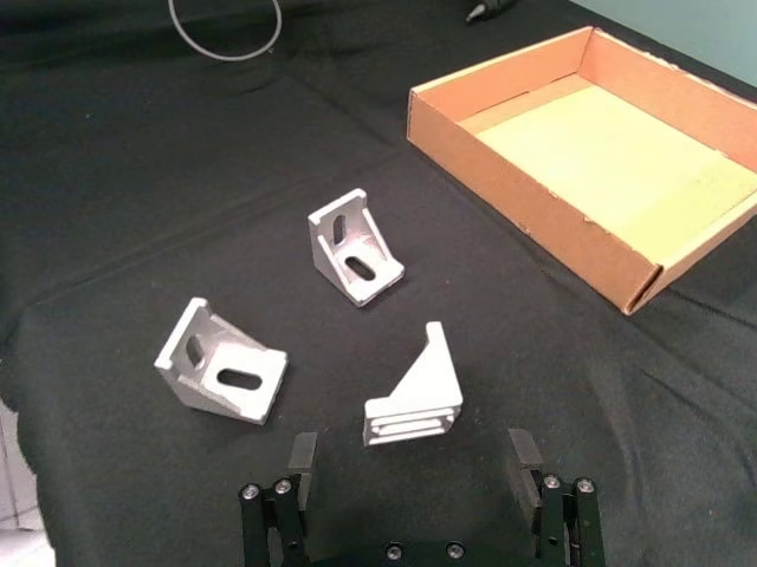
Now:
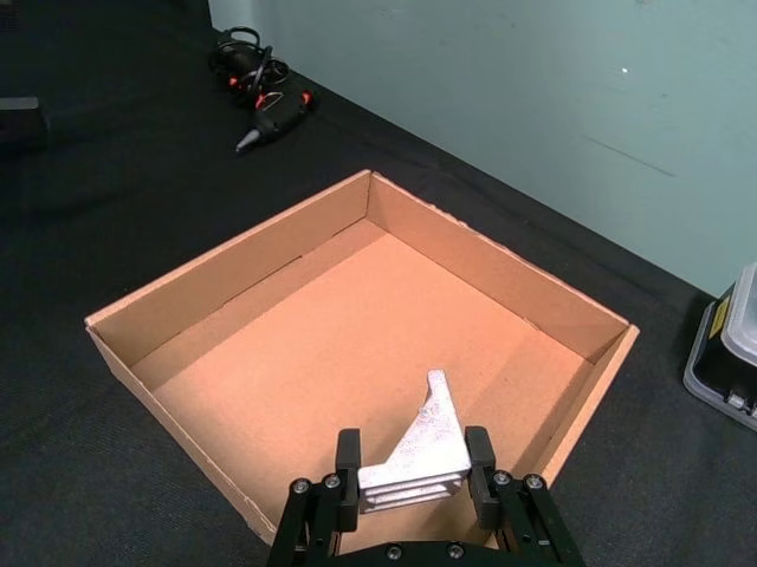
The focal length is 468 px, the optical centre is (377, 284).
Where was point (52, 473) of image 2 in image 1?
[385, 184]
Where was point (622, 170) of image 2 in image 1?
out of view
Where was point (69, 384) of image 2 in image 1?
[381, 144]
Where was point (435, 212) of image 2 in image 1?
[649, 58]
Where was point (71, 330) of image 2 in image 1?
[374, 117]
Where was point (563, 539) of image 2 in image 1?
on the gripper
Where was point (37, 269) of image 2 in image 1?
[342, 82]
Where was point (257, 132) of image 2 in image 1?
[483, 6]
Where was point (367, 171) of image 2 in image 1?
[589, 27]
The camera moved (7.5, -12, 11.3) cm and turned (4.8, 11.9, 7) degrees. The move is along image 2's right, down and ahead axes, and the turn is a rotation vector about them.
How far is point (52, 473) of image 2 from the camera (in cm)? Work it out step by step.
In image 1: (385, 184)
Lens distortion: small
With the camera's turn undone = (385, 184) rotated by (-4.8, -11.9, -7) degrees = (277, 229)
Disparity in y = 229 − 473 = -244 px
Pixels from centre = 229 − 284 = -55 px
Depth = (focal length × move down − pixels from centre × move ahead) / disparity = (468 × (-12) − (-55) × 11.3) / (-244) = (-5616 − (-621.5)) / (-244) = -4994.5 / (-244) = 20.5 cm
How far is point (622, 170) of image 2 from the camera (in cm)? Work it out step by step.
In image 1: out of view, so can't triangulate
Depth ≈ 59.5 cm
